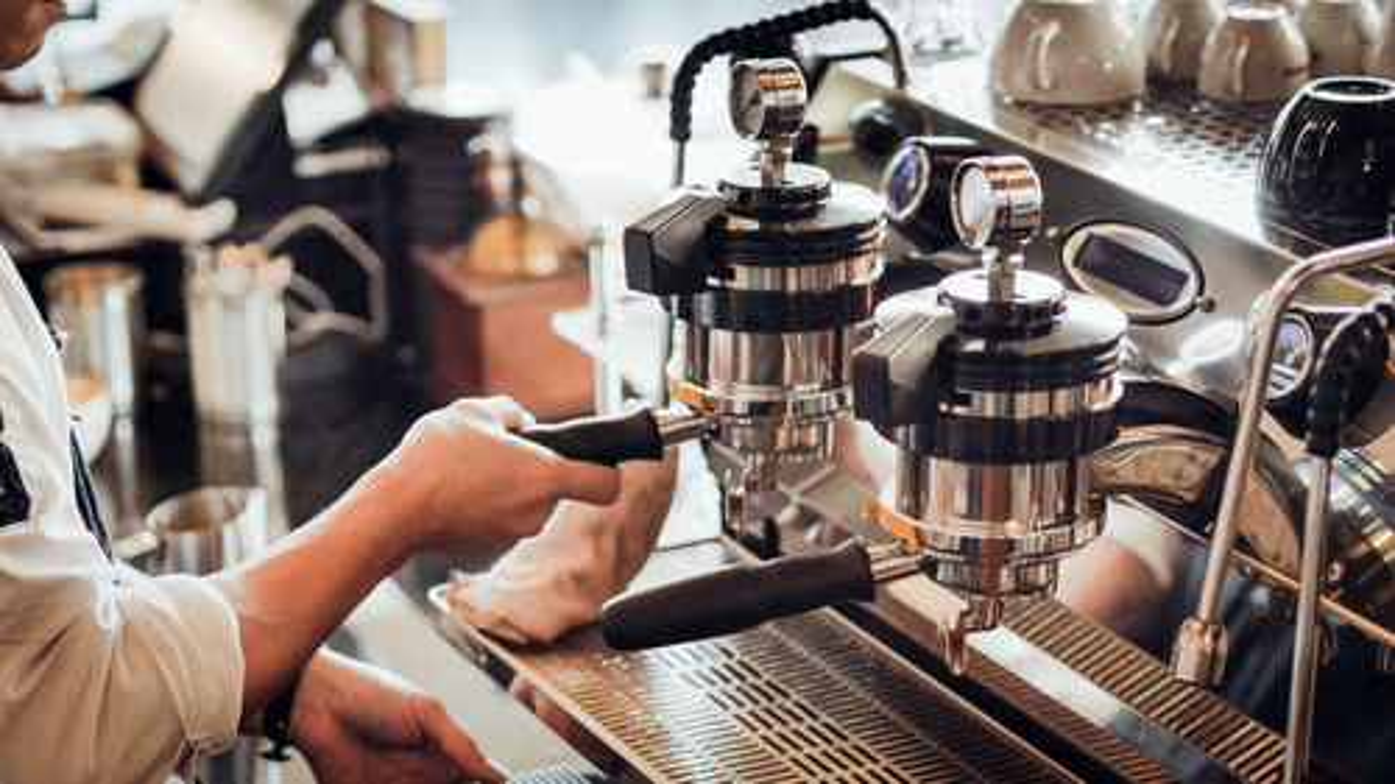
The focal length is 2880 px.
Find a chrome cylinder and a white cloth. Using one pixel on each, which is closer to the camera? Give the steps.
Chrome cylinder: at (997, 520), depth ≈ 113.9 cm
White cloth: at (570, 562), depth ≈ 144.5 cm
Comparison: 113.9 < 144.5
Closer: chrome cylinder
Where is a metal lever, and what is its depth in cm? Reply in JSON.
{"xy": [749, 595], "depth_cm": 116.2}
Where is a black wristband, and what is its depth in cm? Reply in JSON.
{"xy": [280, 721], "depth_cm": 139.8}
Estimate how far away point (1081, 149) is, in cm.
135.0
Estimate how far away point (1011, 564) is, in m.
1.148
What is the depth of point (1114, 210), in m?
1.290
